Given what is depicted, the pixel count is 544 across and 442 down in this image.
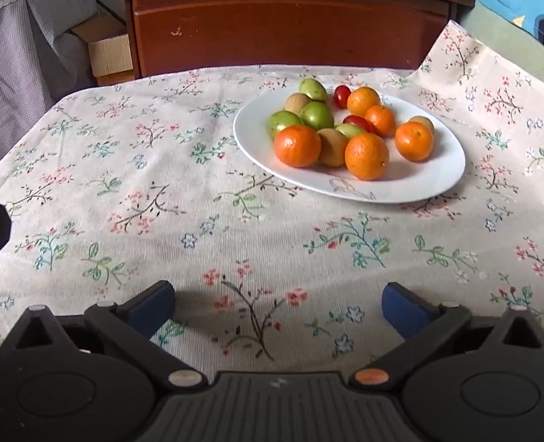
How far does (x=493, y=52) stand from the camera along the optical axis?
266mm

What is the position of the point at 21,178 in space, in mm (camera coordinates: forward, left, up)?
(237, 246, 39)

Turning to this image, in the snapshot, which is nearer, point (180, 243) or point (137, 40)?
point (180, 243)

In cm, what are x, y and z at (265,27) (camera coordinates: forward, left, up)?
(34.6, 0.9, 24.4)

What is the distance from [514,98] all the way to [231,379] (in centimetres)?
35.3

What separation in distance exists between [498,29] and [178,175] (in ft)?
1.267

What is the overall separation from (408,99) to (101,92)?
1.336 feet

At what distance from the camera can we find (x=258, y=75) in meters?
0.372

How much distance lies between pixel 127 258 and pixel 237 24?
1.057ft

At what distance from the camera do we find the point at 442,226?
0.610 feet

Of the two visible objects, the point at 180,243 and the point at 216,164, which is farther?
the point at 216,164

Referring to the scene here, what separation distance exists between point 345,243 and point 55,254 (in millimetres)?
183

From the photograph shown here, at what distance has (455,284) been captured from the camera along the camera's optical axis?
15.4 centimetres

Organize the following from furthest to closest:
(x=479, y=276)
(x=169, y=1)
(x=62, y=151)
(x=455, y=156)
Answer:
(x=169, y=1) > (x=62, y=151) > (x=455, y=156) > (x=479, y=276)

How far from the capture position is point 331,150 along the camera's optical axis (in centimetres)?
21.4

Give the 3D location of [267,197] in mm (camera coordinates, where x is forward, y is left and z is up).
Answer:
(210, 3, 16)

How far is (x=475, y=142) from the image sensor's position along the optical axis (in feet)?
0.896

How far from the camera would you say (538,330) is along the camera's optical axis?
5.9cm

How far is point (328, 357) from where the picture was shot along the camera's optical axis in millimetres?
130

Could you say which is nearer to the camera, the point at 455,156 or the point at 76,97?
the point at 455,156

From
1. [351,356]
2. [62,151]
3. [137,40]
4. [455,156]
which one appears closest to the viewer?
[351,356]

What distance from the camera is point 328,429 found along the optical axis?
0.144 feet

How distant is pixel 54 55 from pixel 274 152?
49.5 cm
